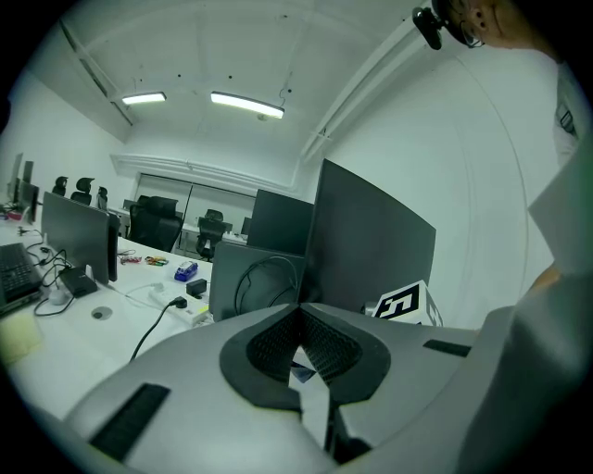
nearer the camera? the monitor near <371, 245> or the spot at <253, 150> The monitor near <371, 245>.
Depth-wise, the spot at <366, 281> or the spot at <243, 143>: which comes first? The spot at <366, 281>.
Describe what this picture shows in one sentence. A fisheye view over a gripper shows a white-walled office with dark screens, cables and small items on a white desk, black office chairs further back, and part of a person at the upper right.
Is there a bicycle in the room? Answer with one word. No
Distance to the spot at <229, 126> exceeds distance to the spot at <289, 116> by how much? 1.2 ft.
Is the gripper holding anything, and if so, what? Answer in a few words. Nothing clearly visible in its grip.
Please determine how far apart the monitor near <371, 245> and the spot at <276, 143> are. 12.0 ft.
